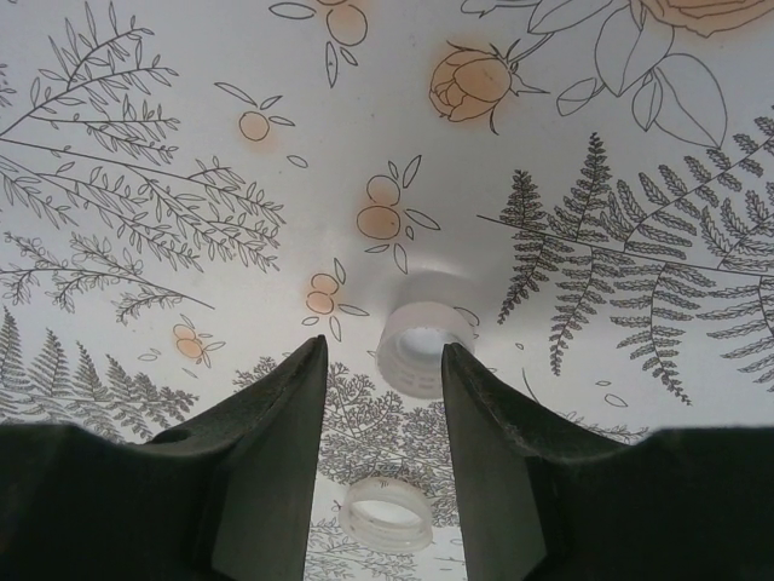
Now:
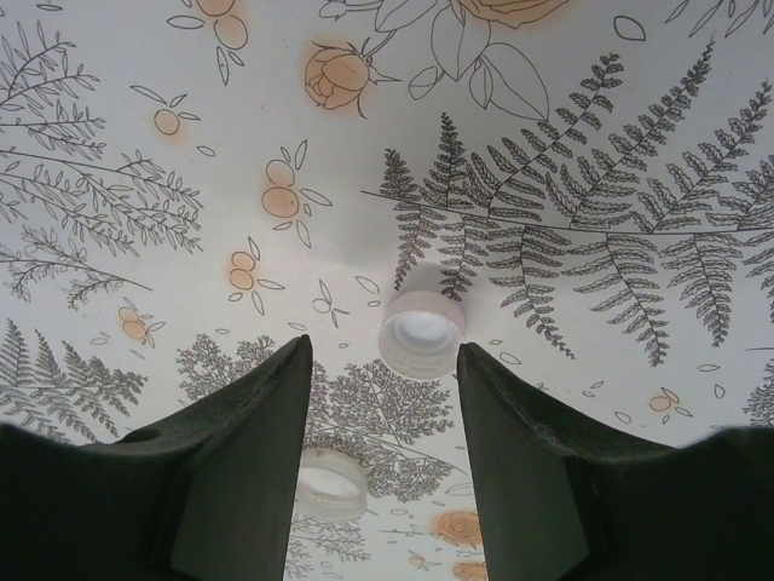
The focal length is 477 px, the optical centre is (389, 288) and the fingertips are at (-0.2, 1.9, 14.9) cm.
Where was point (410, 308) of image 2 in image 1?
[513, 344]
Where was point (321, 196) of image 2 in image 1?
[428, 219]
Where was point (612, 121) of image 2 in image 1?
out of view
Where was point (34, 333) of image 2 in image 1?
[75, 345]
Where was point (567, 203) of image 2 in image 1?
[721, 242]
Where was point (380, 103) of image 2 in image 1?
[518, 118]
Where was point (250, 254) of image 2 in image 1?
[334, 277]
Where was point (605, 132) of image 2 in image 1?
out of view
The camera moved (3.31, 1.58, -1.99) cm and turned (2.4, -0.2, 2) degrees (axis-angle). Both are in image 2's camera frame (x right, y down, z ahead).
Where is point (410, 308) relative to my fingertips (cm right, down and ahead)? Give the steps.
Same point in image 1: (513, 344)
Lens distortion: small
Corrected for the turn = (513, 344) rotated by (-2.4, 0.2, -2) degrees = (518, 360)
Parallax in x = 518 - 410 = 108 px
Pixels from centre = 518 - 389 = 129 px
Depth = (focal length * move right - pixels from centre * move ahead) / parallax = (477 * 3.31 - 129 * (-1.99)) / 108 = (1578.87 - (-256.71)) / 108 = 1835.58 / 108 = 17.0 cm
Right of the camera = (x - centre x) * depth / focal length = (410 - 389) * 17.0 / 477 = 0.7 cm
Down from the camera = (y - centre y) * depth / focal length = (308 - 288) * 17.0 / 477 = 0.7 cm
From the fingertips = (right, down, depth) - fingertips = (0.7, 0.7, 17.0) - (-0.2, 1.9, 14.9) = (0.9, -1.2, 2.1) cm
Between the fingers? no
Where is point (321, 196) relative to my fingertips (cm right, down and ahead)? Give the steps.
Same point in image 1: (428, 219)
Lens distortion: small
Corrected for the turn = (428, 219) rotated by (-2.4, 0.2, -2) degrees = (427, 238)
Parallax in x = 427 - 321 = 106 px
Pixels from centre = 427 - 389 = 38 px
Depth = (focal length * move right - pixels from centre * move ahead) / parallax = (477 * 3.31 - 38 * (-1.99)) / 106 = (1578.87 - (-75.62)) / 106 = 1654.49 / 106 = 15.6 cm
Right of the camera = (x - centre x) * depth / focal length = (321 - 389) * 15.6 / 477 = -2.2 cm
Down from the camera = (y - centre y) * depth / focal length = (196 - 288) * 15.6 / 477 = -3.0 cm
From the fingertips = (right, down, depth) - fingertips = (-2.2, -3.0, 15.6) - (-0.2, 1.9, 14.9) = (-2.0, -4.9, 0.7) cm
Between the fingers? no
